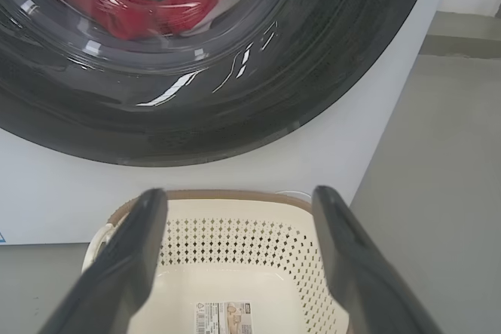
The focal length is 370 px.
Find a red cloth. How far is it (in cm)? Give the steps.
Pixel: (136, 17)
Edges: (66, 1), (212, 7)
Size in pixels = sqrt((212 - 66)**2 + (7 - 1)**2) = 146 px
Physical size ~ 15.8 cm
Distance = focal length * physical size / size in pixels = 370 * 15.8 / 146 = 40.0 cm
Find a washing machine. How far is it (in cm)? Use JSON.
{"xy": [106, 36], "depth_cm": 40.6}
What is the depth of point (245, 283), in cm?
53.1
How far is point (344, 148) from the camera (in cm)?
46.9
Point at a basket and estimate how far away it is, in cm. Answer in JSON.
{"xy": [240, 276], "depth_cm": 54.0}
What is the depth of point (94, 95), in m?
0.351
